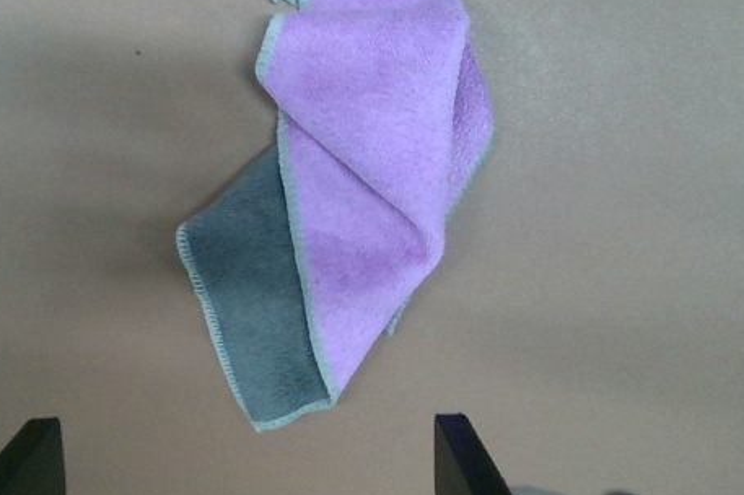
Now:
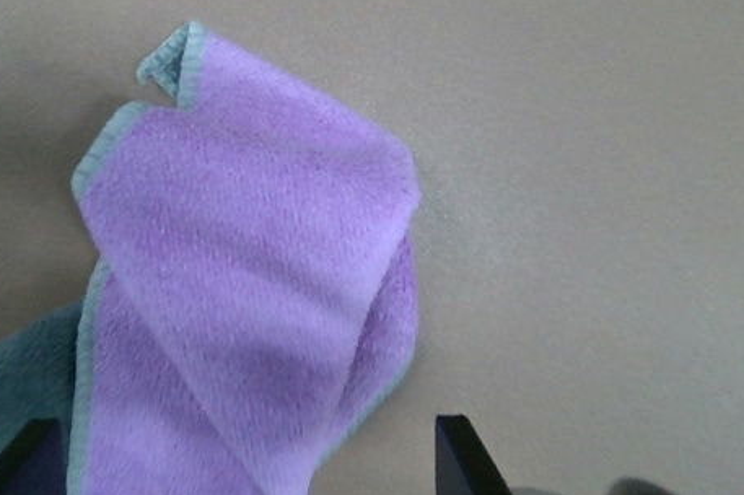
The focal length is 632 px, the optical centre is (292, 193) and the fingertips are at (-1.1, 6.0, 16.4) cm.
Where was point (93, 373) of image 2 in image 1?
[295, 188]
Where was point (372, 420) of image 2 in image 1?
[477, 181]
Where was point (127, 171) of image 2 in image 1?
[287, 55]
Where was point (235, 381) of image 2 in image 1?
[384, 161]
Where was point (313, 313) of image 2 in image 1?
[420, 107]
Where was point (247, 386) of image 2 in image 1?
[392, 162]
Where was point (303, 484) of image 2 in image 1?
[441, 223]
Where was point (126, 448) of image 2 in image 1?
[326, 230]
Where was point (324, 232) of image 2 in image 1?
[414, 56]
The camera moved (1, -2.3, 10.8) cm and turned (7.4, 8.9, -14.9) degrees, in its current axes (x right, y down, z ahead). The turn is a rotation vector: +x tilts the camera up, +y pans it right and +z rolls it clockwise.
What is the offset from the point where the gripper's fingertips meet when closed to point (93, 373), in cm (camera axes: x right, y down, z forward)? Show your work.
Same point in image 1: (295, 188)
Lens distortion: small
With the camera's turn undone = (295, 188) rotated by (-7.4, -8.9, 14.9) degrees = (187, 258)
Disparity in y = 258 - 373 = -115 px
Pixels from centre = 258 - 193 = 65 px
Depth = (focal length × move down - pixels from centre × move ahead) / disparity = (632 × (-2.3) - 65 × 10.8) / (-115) = (-1453.6 - 702) / (-115) = -2155.6 / (-115) = 18.7 cm
Right of the camera = (x - centre x) × depth / focal length = (93 - 292) × 18.7 / 632 = -5.9 cm
Down from the camera = (y - centre y) × depth / focal length = (373 - 193) × 18.7 / 632 = 5.3 cm
From the fingertips = (right, down, depth) - fingertips = (-5.9, 5.3, 18.7) - (-1.1, 6.0, 16.4) = (-4.8, -0.7, 2.3) cm
If I closed now, would that point be between the fingertips? no
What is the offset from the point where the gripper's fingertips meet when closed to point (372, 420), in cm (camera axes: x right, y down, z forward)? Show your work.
Same point in image 1: (477, 181)
Lens distortion: small
With the camera's turn undone = (477, 181) rotated by (-7.4, -8.9, 14.9) degrees = (363, 296)
Disparity in y = 296 - 420 = -124 px
Pixels from centre = 296 - 193 = 103 px
Depth = (focal length × move down - pixels from centre × move ahead) / disparity = (632 × (-2.3) - 103 × 10.8) / (-124) = (-1453.6 - 1112.4) / (-124) = -2566 / (-124) = 20.7 cm
Right of the camera = (x - centre x) × depth / focal length = (372 - 292) × 20.7 / 632 = 2.6 cm
Down from the camera = (y - centre y) × depth / focal length = (420 - 193) × 20.7 / 632 = 7.4 cm
From the fingertips = (right, down, depth) - fingertips = (2.6, 7.4, 20.7) - (-1.1, 6.0, 16.4) = (3.7, 1.4, 4.3) cm
If I closed now, would that point be between the fingertips? no
